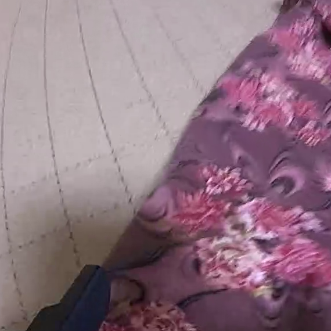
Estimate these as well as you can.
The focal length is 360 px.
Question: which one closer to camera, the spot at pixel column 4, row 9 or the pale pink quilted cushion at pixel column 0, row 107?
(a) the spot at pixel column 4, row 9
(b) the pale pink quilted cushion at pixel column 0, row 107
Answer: b

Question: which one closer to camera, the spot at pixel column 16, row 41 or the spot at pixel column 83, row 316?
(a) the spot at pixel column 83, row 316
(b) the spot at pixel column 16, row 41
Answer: a

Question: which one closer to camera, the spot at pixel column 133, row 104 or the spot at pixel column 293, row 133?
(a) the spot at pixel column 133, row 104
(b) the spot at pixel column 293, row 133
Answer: b

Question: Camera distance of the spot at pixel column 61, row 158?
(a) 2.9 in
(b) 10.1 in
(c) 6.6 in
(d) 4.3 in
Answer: c

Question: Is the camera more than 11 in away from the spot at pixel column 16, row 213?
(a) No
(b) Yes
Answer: a

